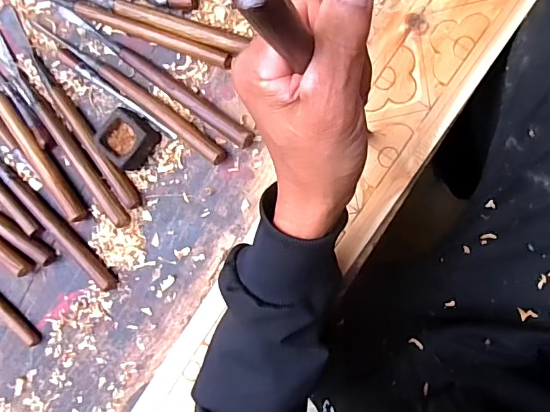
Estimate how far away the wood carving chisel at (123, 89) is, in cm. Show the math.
Opposite edges: (38, 21), (224, 161)
Physical size ~ 23.5 cm
Size in the image = sqrt((224 - 38)**2 + (161 - 21)**2) = 233 px
Focal length ~ 460 px
Depth = focal length * physical size / size in the image = 460 * 23.5 / 233 = 46.4 cm
